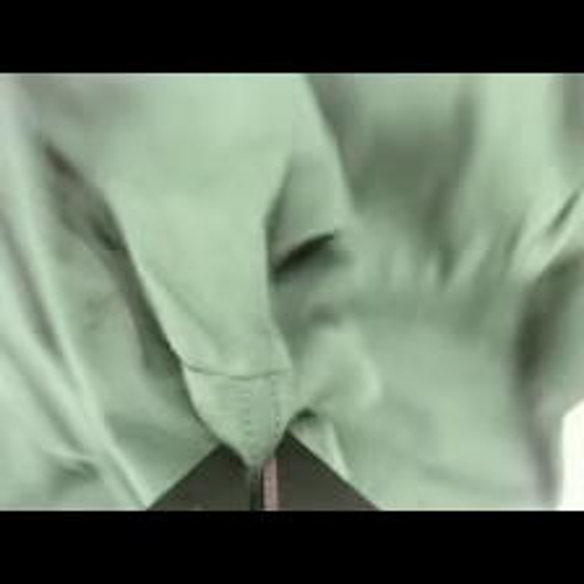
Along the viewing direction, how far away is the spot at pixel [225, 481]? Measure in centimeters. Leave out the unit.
14.7
